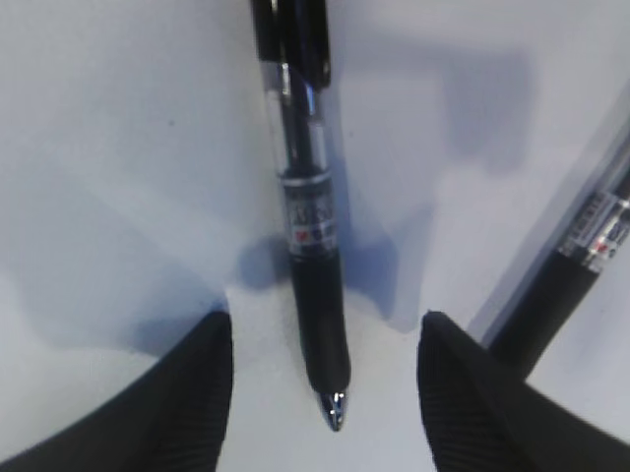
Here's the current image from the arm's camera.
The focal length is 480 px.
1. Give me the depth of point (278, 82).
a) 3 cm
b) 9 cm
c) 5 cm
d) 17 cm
b) 9 cm
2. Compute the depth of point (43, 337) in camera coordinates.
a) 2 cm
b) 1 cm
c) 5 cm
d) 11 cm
d) 11 cm
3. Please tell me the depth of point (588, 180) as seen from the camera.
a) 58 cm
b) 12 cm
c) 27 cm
b) 12 cm
